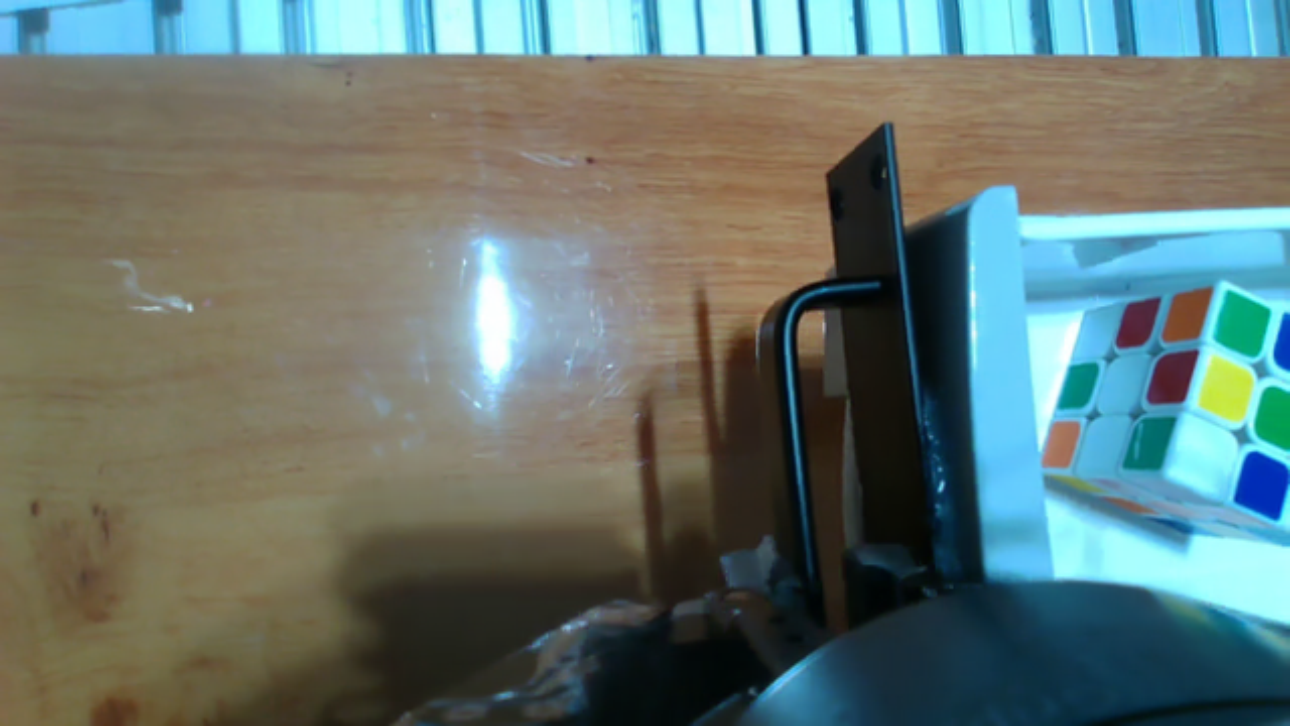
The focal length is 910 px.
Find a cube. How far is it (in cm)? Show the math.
Location: (1202, 382)
Opposite edges: (1195, 413), (1208, 348)
Span in pixels = sqrt((1208 - 1195)^2 + (413 - 348)^2) = 66 px
Real span: about 1.7 cm
Distance = focal length * real span / span in pixels = 910 * 1.7 / 66 = 23.4 cm
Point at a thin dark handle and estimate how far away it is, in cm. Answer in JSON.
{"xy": [831, 293], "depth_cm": 19.0}
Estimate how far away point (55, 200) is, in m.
0.32
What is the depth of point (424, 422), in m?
0.35
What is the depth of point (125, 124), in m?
0.33
